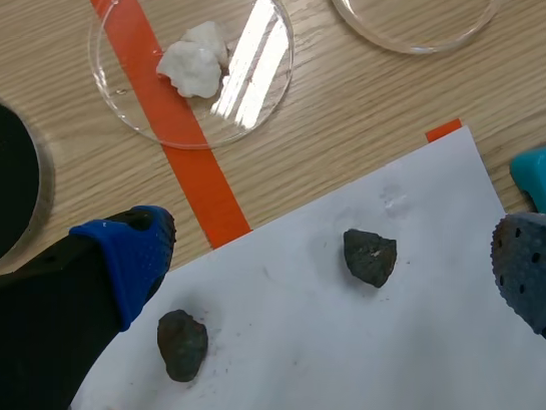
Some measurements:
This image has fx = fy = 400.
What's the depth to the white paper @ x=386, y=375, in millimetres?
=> I'd say 179 millimetres.
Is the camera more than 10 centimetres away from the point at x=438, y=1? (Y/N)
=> Y.
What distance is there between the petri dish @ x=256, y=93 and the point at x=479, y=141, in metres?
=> Roughly 0.111 metres in a straight line.
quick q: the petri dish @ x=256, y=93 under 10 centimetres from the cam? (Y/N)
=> N.
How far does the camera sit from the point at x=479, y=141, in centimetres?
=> Approximately 19.1 centimetres.
